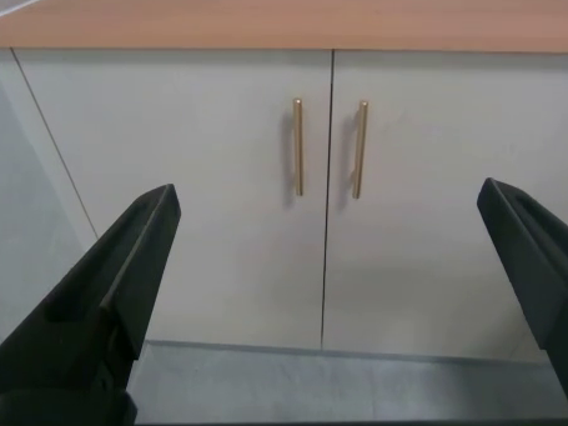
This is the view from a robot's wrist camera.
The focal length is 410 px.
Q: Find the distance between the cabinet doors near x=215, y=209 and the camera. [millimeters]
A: It's roughly 646 mm from the lens.
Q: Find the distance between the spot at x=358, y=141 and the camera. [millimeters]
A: It's roughly 510 mm from the lens.
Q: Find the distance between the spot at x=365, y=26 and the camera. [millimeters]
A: It's roughly 479 mm from the lens.
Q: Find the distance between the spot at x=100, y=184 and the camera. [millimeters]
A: It's roughly 640 mm from the lens.
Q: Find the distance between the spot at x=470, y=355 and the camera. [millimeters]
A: It's roughly 841 mm from the lens.
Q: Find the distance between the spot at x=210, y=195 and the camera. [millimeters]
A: It's roughly 628 mm from the lens.
